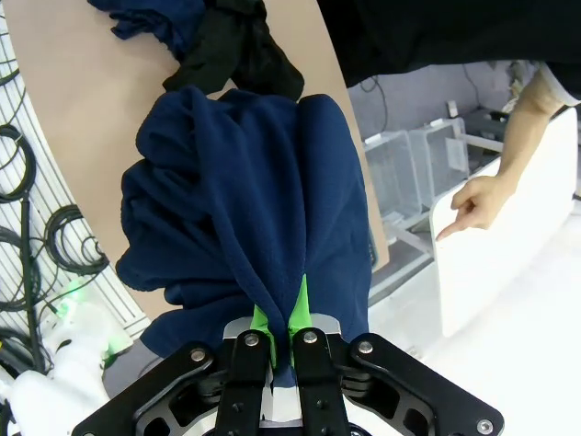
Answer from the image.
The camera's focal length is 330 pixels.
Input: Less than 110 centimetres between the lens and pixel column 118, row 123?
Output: Yes
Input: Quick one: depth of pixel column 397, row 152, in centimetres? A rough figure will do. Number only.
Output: 180
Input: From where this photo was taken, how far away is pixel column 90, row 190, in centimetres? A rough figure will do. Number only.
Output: 55
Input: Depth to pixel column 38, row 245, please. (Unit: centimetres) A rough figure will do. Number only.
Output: 64
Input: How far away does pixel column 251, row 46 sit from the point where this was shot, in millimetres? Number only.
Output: 505
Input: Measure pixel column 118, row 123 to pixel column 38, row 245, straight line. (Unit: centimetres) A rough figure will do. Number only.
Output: 39
